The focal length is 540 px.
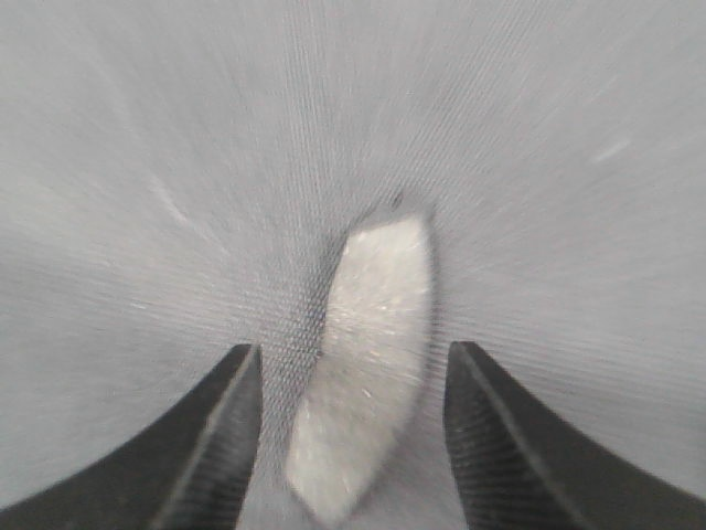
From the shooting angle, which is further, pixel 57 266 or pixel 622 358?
pixel 57 266

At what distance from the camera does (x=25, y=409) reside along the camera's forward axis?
0.697ft

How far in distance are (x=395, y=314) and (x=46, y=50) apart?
16.0 cm

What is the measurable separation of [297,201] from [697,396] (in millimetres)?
152

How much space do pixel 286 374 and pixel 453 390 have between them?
9.8cm

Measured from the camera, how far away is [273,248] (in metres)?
0.198

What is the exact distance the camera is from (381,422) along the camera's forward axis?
0.644 feet

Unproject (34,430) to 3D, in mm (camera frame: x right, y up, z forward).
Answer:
(-122, -71, 212)

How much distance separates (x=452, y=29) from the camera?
0.186m

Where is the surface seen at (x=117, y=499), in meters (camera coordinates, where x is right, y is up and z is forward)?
(-0.028, -0.030, 0.066)

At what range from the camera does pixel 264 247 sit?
0.649ft

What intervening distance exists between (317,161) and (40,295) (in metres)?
0.118

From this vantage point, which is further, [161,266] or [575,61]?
[161,266]

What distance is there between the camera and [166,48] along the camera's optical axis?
0.646ft

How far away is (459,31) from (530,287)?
91 mm

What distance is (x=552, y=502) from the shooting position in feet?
0.219

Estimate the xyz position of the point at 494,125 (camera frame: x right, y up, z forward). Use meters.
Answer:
(0.049, 0.042, 0.186)

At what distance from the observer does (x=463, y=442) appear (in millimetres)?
106

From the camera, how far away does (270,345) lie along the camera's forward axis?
20.0cm

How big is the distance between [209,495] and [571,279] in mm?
146
